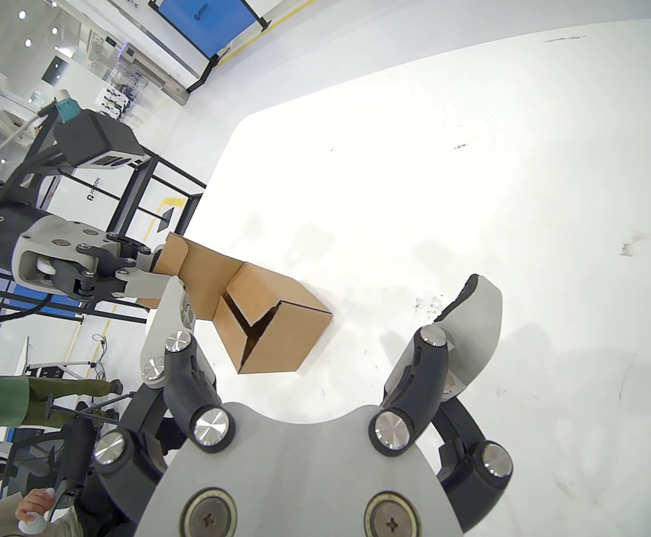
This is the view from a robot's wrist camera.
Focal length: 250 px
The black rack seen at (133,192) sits 111 cm from the camera.
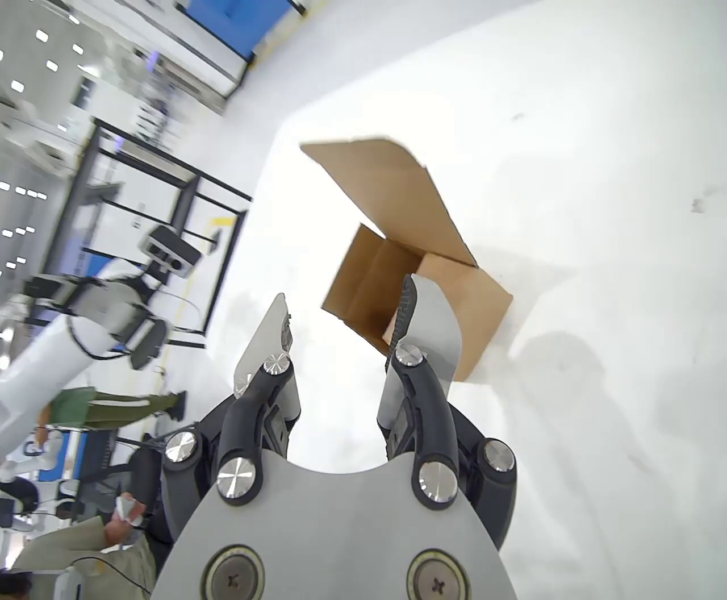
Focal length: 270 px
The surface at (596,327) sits 17 cm from the camera.
